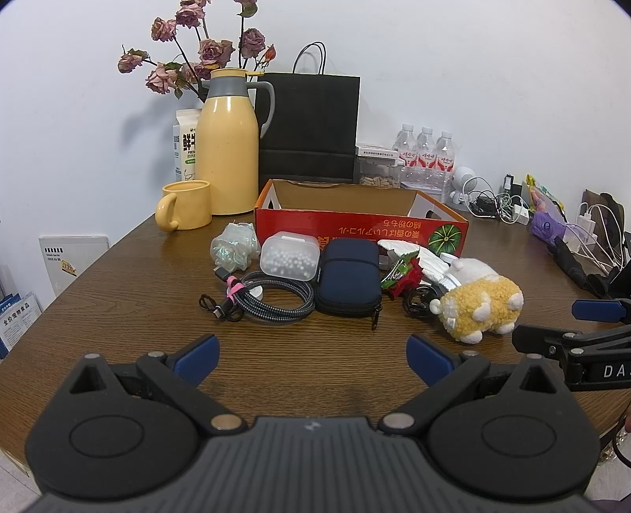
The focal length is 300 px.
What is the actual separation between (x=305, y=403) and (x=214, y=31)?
904mm

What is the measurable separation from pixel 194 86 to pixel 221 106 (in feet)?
0.536

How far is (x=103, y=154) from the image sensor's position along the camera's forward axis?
735 millimetres

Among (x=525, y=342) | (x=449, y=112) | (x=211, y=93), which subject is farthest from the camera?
(x=449, y=112)

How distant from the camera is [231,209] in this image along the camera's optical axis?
0.582 metres

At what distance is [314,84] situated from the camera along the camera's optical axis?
617 mm

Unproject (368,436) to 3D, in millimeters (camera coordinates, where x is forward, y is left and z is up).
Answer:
(54, -12, -37)

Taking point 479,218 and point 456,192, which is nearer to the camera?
point 479,218

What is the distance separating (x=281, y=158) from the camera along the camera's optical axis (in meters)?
0.688

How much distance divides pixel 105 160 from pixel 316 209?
0.733 m

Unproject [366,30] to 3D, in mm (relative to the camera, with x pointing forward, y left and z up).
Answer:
(630, -150, 654)

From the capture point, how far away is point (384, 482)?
41 millimetres

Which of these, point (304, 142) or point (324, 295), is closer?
point (324, 295)

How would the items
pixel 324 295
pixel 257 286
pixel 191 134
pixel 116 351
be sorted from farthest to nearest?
1. pixel 191 134
2. pixel 257 286
3. pixel 324 295
4. pixel 116 351

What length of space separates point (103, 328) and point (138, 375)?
238mm

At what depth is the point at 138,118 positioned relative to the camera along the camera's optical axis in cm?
70.1

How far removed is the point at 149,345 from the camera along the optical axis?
0.239 m

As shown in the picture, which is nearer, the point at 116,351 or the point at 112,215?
the point at 116,351

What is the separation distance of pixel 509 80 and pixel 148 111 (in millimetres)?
1161

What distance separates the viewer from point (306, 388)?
0.708ft

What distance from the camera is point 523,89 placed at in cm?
68.6

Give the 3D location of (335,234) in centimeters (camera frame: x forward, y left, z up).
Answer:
(41.4, -3.1, 4.0)

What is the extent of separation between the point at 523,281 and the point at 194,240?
556 millimetres
